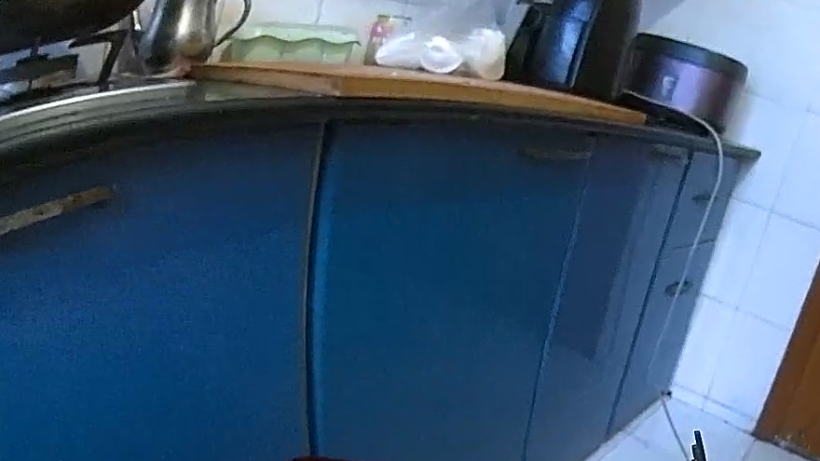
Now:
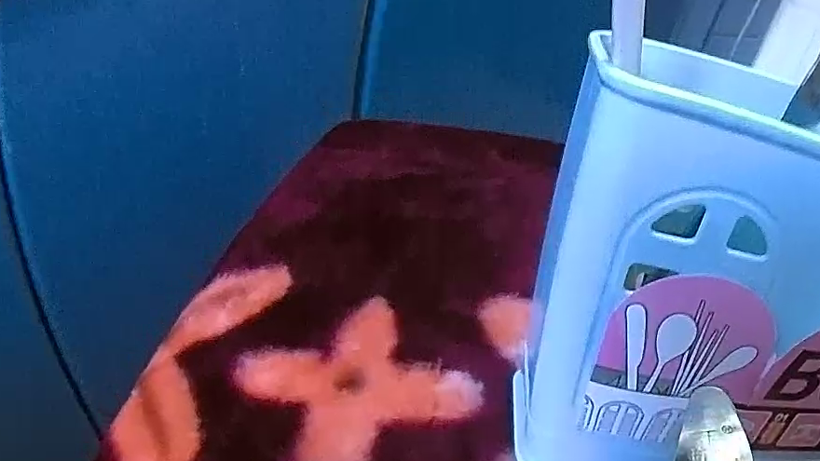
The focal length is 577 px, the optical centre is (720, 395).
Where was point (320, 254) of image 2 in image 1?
out of view
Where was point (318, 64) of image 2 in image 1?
[264, 361]
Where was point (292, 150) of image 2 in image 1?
[251, 447]
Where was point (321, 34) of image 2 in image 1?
[263, 331]
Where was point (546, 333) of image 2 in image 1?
out of view
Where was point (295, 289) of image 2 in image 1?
out of view
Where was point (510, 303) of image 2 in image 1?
out of view
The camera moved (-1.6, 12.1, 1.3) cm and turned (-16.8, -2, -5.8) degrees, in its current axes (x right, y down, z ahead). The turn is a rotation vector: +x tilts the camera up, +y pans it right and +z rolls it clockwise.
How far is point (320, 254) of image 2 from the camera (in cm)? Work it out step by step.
In image 1: out of view, so can't triangulate
Depth: about 22.6 cm
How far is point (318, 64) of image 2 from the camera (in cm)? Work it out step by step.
In image 1: (264, 361)
Lens distortion: too large to triangulate
Depth: about 37.3 cm
